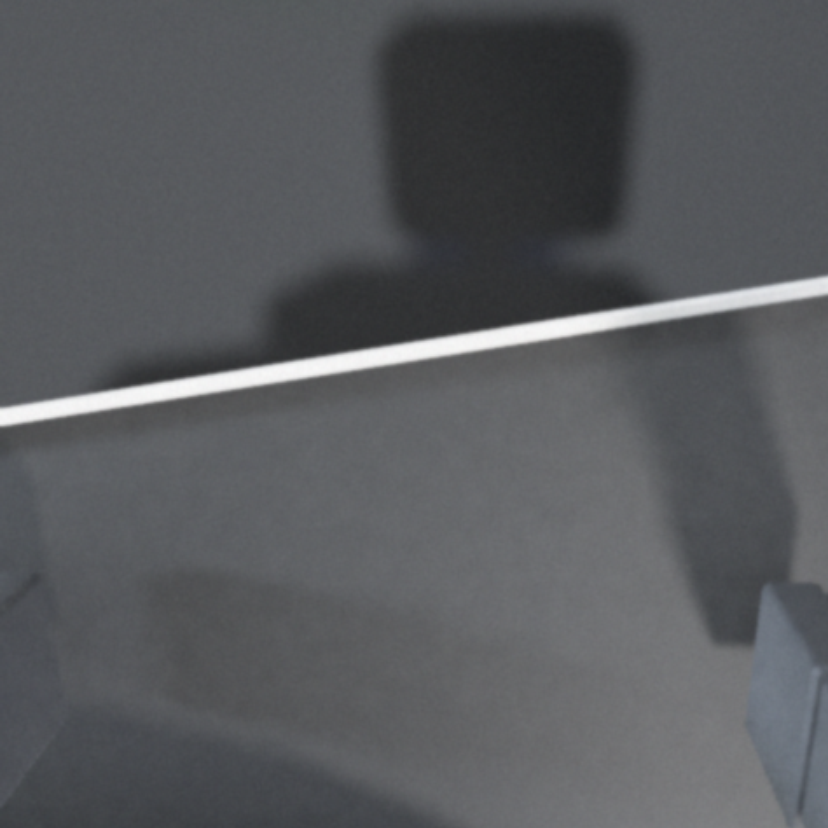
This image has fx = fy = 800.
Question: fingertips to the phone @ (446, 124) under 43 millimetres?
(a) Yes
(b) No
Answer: (b) No

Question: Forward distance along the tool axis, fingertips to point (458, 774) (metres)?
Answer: 0.006 metres

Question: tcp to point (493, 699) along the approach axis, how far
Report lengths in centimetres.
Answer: 0.6 centimetres

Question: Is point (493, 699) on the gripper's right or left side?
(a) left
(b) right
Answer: (b) right

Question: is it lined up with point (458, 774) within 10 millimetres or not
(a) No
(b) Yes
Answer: (a) No

